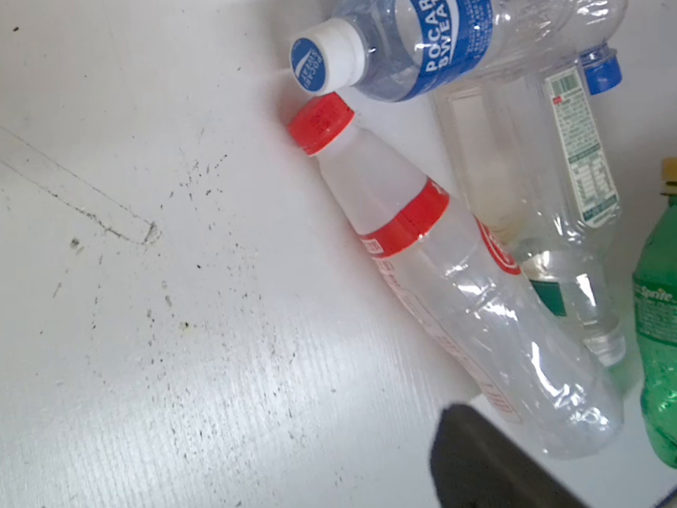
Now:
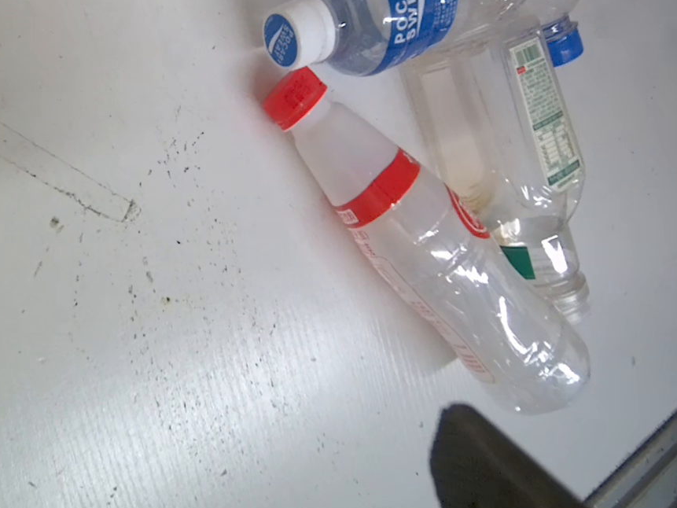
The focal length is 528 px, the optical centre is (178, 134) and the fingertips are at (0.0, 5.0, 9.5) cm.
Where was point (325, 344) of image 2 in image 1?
[345, 375]
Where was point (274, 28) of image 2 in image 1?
[302, 53]
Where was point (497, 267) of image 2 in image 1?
[527, 304]
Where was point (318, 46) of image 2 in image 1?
[347, 71]
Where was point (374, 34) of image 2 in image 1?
[405, 59]
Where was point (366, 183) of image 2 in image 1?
[393, 212]
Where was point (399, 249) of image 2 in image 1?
[425, 282]
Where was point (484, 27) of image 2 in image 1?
[519, 54]
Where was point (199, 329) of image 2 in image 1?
[217, 356]
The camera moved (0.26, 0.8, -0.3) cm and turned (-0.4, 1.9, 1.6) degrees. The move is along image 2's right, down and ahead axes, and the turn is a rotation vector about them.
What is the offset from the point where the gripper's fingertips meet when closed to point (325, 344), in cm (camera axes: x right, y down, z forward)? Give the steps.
Match in image 1: (345, 375)
Lens distortion: small, but non-square pixels can throw off triangulation
Estimated depth ≈ 27.6 cm
Right of the camera ≈ 7.7 cm
Down from the camera ≈ 10.3 cm
From the fingertips = (right, down, depth) - fingertips = (7.7, 10.3, 27.6) - (0.0, 5.0, 9.5) = (7.7, 5.3, 18.1) cm
Is that point where the fingertips would close? no
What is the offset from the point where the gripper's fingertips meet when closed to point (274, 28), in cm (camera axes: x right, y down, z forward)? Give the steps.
Match in image 1: (302, 53)
Lens distortion: small, but non-square pixels can throw off triangulation
Estimated depth ≈ 25.1 cm
Right of the camera ≈ 4.6 cm
Down from the camera ≈ -4.7 cm
From the fingertips = (right, down, depth) - fingertips = (4.6, -4.7, 25.1) - (0.0, 5.0, 9.5) = (4.6, -9.7, 15.6) cm
Is that point where the fingertips would close? no
